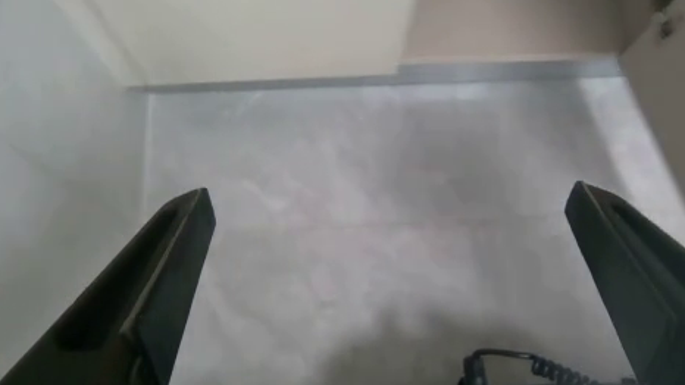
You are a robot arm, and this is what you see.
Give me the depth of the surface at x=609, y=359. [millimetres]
The depth is 731 mm.

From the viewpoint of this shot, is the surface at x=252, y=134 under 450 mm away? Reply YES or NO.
NO

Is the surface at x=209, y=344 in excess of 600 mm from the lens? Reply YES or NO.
YES

